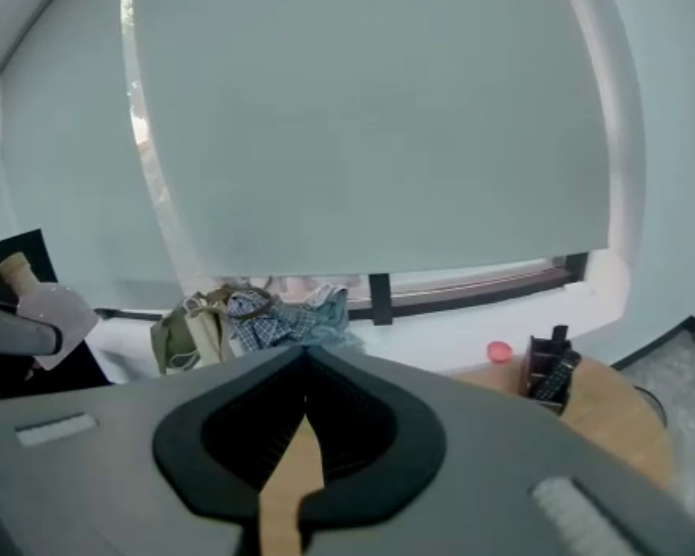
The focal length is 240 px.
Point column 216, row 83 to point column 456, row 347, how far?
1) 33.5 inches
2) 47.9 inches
2
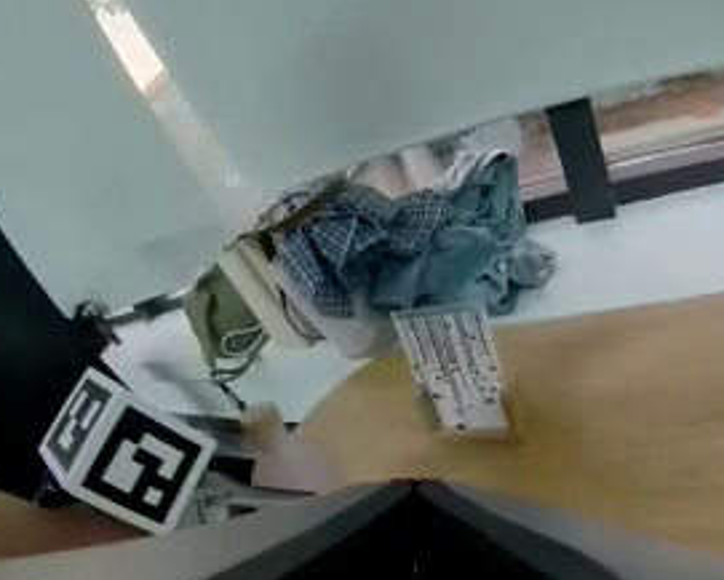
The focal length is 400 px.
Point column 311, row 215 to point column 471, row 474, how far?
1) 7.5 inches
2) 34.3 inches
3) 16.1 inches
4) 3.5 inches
3
